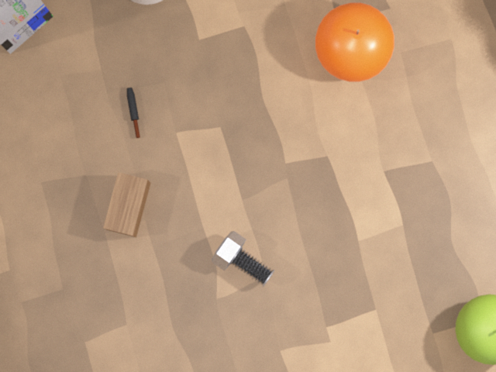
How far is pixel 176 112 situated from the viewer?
1.052 m

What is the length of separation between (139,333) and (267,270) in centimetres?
13.6

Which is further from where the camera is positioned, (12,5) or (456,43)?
(456,43)

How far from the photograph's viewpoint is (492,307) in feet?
3.192

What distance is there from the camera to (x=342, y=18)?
0.993 meters

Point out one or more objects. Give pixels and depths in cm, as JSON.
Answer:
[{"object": "block", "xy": [127, 204], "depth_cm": 101.6}]

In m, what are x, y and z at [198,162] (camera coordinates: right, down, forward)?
(-0.048, -0.023, 1.047)

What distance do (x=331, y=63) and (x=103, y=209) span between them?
257mm

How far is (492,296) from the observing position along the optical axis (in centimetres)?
98.6

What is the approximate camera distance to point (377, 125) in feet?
3.432

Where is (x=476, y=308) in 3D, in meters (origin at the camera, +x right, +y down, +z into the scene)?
(0.204, 0.109, 0.978)

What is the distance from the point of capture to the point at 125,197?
1017mm

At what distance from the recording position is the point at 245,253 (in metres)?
1.016

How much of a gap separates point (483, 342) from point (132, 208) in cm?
34.0

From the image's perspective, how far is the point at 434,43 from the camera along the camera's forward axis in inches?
41.47

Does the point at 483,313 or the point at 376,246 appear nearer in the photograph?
the point at 483,313

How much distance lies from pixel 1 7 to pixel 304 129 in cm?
30.4
